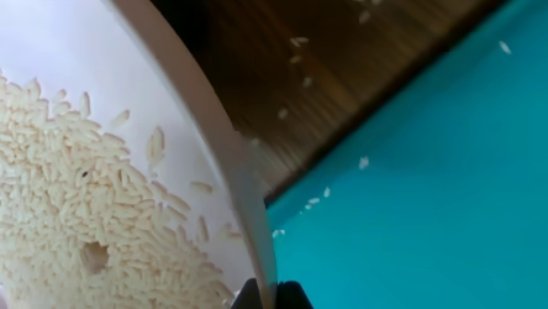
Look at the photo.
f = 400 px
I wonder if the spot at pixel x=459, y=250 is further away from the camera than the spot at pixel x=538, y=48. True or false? true
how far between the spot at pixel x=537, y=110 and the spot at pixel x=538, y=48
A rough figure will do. around 29 mm
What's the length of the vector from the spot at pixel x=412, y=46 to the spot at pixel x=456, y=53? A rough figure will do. around 21 mm
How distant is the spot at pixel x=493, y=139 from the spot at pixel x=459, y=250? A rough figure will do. around 68 mm
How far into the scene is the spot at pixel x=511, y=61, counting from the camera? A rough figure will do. around 188 mm
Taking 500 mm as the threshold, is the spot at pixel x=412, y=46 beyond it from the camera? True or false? false
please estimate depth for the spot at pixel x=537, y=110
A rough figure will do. around 193 mm
